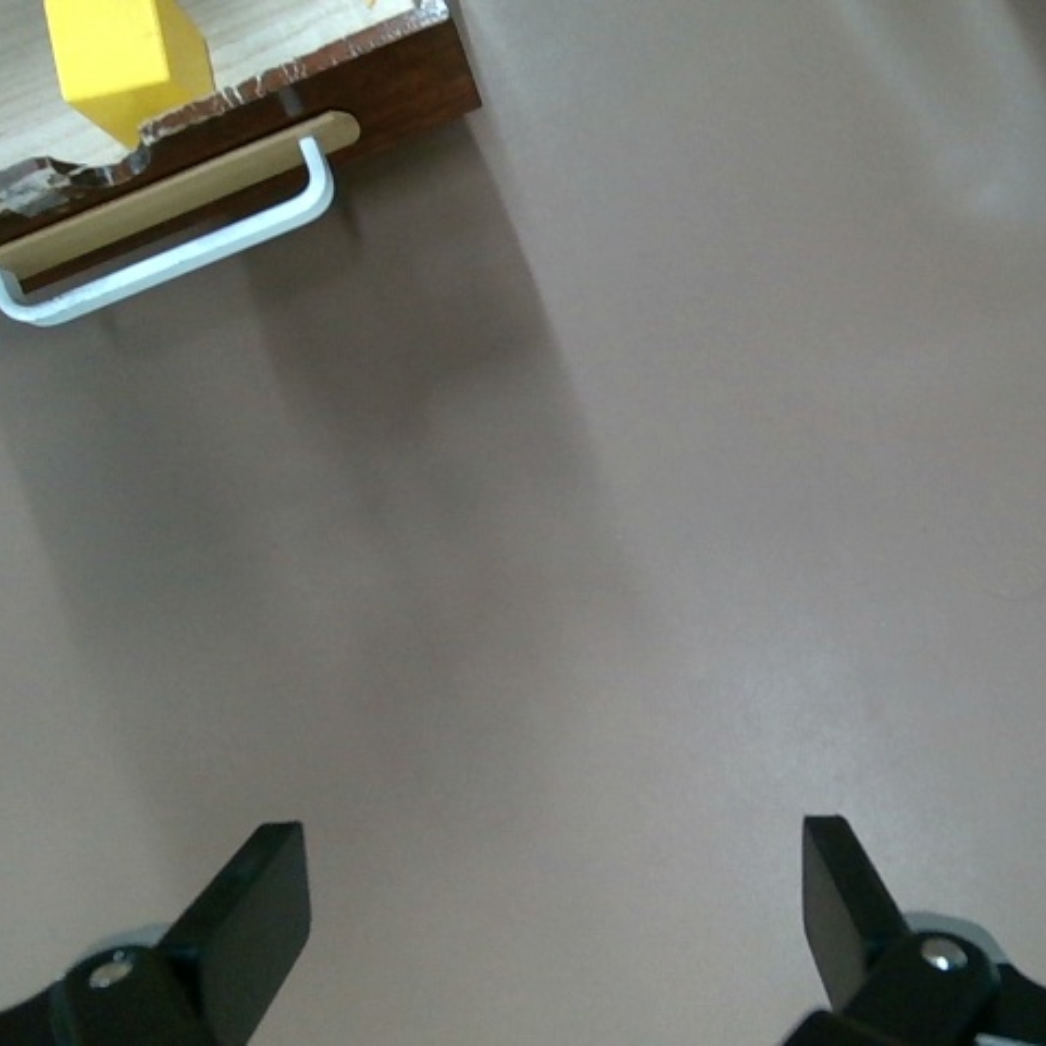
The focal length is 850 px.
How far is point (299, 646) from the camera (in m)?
0.518
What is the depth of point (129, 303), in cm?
53.6
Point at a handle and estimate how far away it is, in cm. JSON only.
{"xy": [303, 208], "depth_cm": 38.4}
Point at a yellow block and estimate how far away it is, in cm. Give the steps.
Location: (129, 55)
Endpoints: (60, 79), (206, 52)
Span in the image = √((206 - 60)² + (79 - 52)²) = 148 px
Real span ≈ 6.5 cm
Distance = focal length × real span / span in the image = 850 × 6.5 / 148 = 37.3 cm
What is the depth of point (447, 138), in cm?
53.2
